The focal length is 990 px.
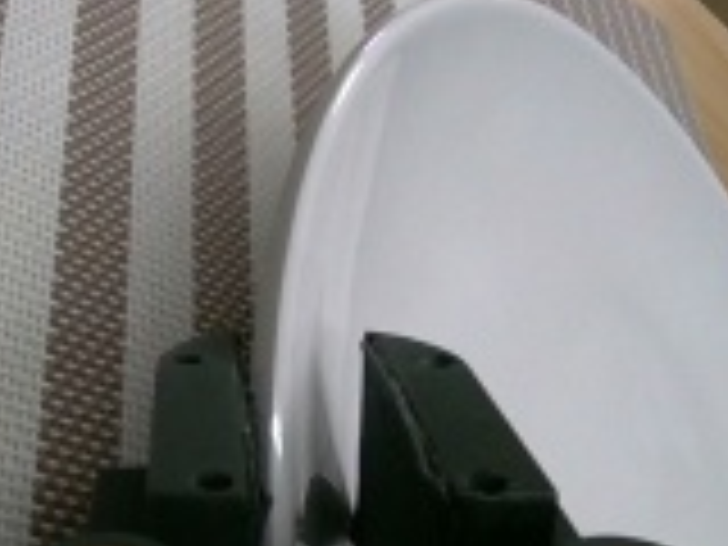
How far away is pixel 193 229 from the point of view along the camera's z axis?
0.146 metres

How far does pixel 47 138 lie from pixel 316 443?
63 mm

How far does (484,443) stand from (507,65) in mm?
119

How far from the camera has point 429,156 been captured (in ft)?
0.579

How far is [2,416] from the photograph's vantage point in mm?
107

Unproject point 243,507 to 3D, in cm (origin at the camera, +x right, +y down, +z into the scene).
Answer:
(-0.9, 1.8, 7.5)

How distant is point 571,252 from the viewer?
0.207m

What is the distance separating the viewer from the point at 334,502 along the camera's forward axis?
0.099 m

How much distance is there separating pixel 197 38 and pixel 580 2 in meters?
0.191

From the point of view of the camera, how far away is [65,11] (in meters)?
0.147

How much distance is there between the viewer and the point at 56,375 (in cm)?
11.6

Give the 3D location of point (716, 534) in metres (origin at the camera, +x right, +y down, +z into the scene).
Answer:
(0.072, 0.054, 0.212)

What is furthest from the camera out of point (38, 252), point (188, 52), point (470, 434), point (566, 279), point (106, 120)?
point (566, 279)

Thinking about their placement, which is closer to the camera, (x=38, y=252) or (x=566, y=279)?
(x=38, y=252)

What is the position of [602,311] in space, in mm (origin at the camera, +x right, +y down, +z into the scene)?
(48, 9, 213)

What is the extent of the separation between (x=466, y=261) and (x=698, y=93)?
234 millimetres

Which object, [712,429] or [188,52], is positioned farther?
[712,429]

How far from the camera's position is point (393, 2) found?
0.231 meters

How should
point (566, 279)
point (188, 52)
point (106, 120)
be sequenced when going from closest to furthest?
point (106, 120) → point (188, 52) → point (566, 279)

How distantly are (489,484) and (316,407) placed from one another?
2.7 centimetres

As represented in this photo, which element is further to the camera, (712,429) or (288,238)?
(712,429)

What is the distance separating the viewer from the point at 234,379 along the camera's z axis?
93 mm
